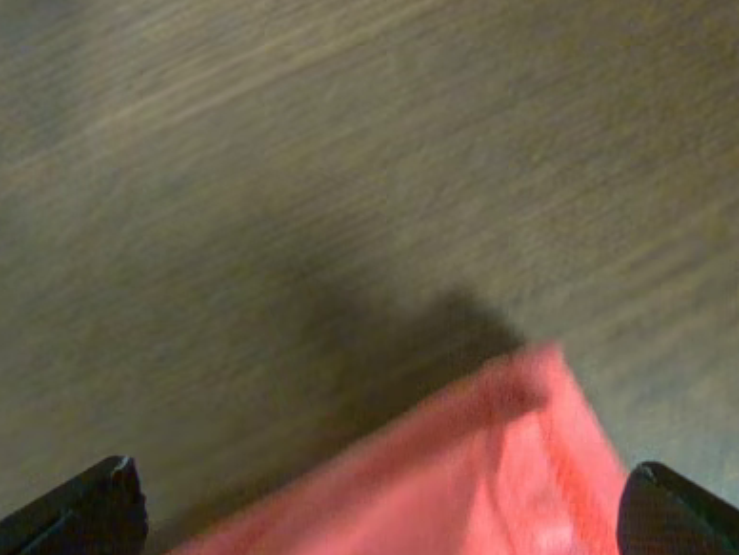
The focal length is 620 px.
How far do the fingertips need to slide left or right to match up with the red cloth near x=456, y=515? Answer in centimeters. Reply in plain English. The side-to-side move that centers the gripper on the red cloth near x=456, y=515 is 1.6 centimeters right.
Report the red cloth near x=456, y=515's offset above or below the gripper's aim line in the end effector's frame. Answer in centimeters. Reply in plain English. The TCP, moving up or down in the end effector's frame to center on the red cloth near x=456, y=515, needs to go 3.2 centimeters down.
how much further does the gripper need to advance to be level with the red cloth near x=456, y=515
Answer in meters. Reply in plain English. The axial distance from the jaws to the red cloth near x=456, y=515 is 0.025 meters.
